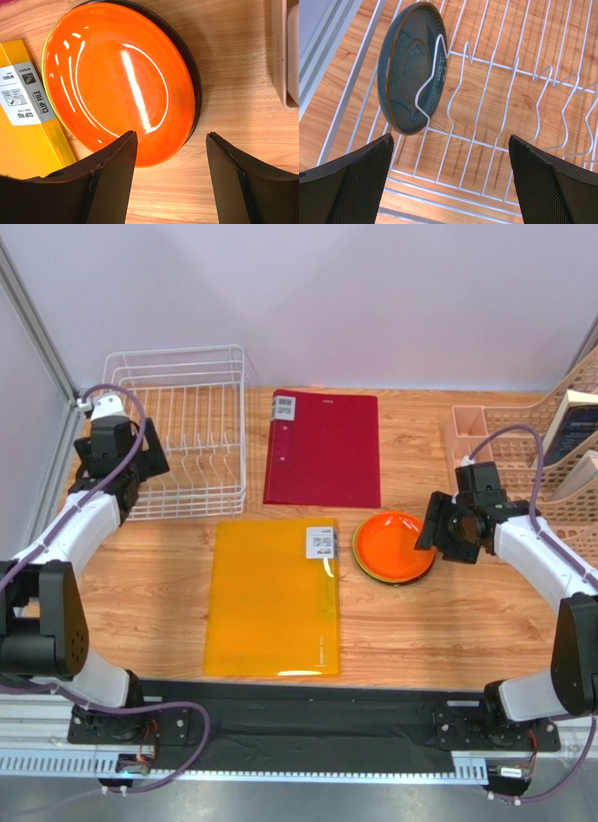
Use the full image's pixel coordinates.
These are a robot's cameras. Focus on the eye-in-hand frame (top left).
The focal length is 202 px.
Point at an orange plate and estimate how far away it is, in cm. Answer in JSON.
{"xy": [114, 79], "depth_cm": 18.9}
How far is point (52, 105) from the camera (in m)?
0.204
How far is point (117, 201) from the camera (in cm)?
10.1
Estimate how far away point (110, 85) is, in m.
0.194
